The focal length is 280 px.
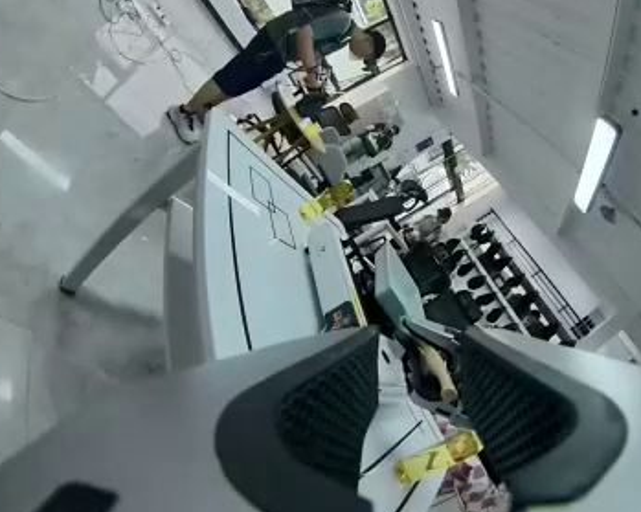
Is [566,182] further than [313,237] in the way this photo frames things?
Yes

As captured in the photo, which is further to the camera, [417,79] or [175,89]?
[417,79]

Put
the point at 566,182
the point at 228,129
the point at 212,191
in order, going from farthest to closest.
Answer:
the point at 566,182 > the point at 228,129 > the point at 212,191

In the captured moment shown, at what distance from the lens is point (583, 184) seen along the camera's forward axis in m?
1.700

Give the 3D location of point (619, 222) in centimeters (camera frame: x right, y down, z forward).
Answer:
(305.6, -18.8, 180.2)

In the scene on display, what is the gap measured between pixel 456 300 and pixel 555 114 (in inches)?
88.87

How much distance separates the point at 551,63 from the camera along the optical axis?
151.5 centimetres

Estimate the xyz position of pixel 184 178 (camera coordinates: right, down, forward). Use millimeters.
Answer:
(-309, -158, 619)

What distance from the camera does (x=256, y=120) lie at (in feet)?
9.912

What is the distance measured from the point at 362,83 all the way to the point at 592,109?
423.7 centimetres

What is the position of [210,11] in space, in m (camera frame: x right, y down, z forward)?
(-1.965, -3.456, 3.336)

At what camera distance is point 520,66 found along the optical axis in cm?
197.7

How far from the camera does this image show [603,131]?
1.124 meters

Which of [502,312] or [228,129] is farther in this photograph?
[502,312]

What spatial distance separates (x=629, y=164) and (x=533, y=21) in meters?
1.610

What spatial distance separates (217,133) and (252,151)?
0.398 ft

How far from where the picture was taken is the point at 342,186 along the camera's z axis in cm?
66.9

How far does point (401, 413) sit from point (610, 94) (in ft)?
7.955

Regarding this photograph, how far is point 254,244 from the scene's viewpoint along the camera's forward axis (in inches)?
18.56

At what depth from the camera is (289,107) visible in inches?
65.49

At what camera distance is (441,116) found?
4.439m

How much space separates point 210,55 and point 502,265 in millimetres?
4568

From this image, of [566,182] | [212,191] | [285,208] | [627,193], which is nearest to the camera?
[212,191]
